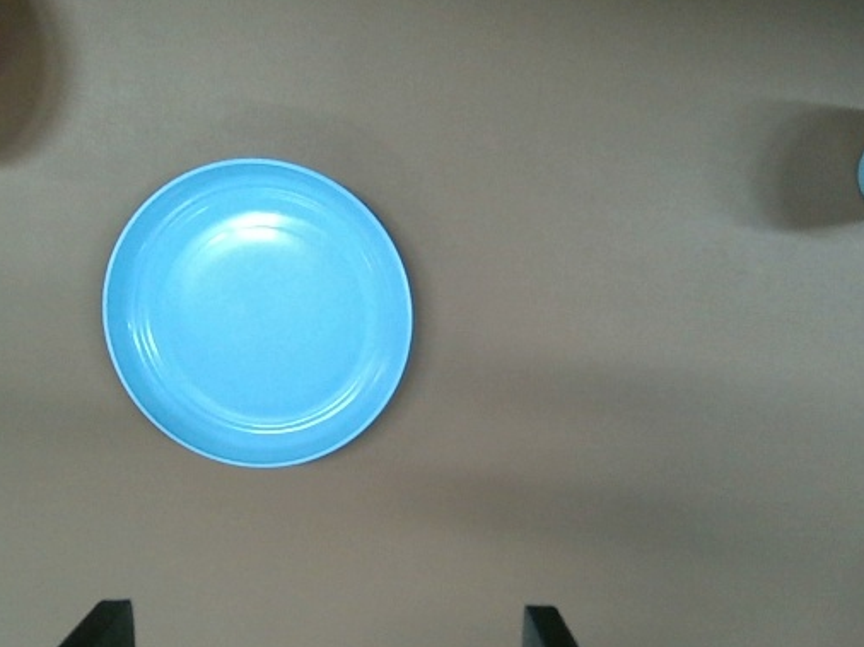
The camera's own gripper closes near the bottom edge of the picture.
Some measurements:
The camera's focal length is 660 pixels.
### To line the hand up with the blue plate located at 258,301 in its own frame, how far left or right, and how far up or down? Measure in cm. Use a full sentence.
It's 6.6 cm to the left and 7.9 cm up in the gripper's frame.

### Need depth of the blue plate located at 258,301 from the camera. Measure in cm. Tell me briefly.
Depth: 44.0 cm.

